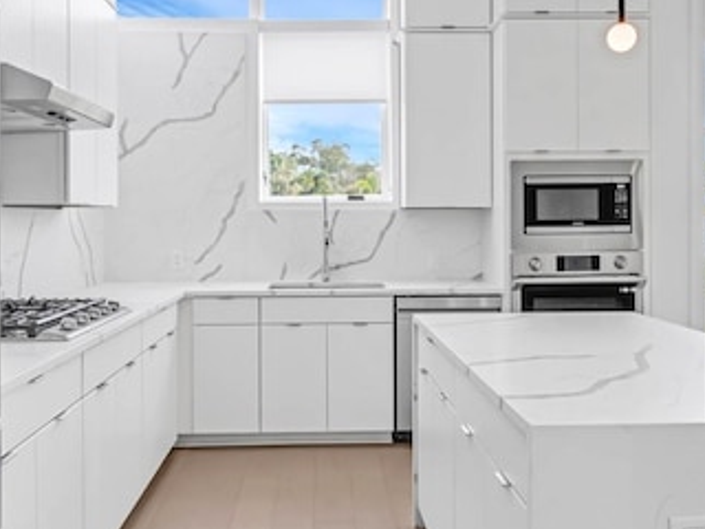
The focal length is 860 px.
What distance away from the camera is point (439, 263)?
17.7 feet

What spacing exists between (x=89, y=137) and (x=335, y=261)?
1.83 m

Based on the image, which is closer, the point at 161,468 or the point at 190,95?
the point at 161,468

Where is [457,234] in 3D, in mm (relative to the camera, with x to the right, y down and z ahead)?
(650, -190, 5393)

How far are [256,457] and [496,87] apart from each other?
2.45m

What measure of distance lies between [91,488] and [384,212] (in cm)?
294

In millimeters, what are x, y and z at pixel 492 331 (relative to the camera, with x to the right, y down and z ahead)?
(462, 220, 2880)

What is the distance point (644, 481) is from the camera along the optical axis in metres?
1.69

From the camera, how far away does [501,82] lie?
4766 mm

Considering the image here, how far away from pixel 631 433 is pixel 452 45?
144 inches

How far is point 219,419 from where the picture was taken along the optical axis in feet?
15.6

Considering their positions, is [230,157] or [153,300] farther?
[230,157]

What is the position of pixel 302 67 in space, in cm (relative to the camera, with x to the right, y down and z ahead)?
(-31, -125, 538)

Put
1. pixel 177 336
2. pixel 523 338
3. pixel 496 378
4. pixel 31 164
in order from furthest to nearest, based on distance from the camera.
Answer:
pixel 177 336, pixel 31 164, pixel 523 338, pixel 496 378

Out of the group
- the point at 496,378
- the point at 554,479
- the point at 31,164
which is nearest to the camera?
the point at 554,479

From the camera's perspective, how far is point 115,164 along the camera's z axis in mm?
4623

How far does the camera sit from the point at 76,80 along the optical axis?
12.2ft

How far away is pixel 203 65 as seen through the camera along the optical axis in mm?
5282

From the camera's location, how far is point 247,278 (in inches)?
212

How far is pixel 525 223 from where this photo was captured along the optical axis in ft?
16.0

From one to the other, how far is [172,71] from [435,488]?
10.9ft

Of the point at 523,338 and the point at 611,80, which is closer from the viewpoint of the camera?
the point at 523,338

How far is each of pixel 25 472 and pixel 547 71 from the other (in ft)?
11.5
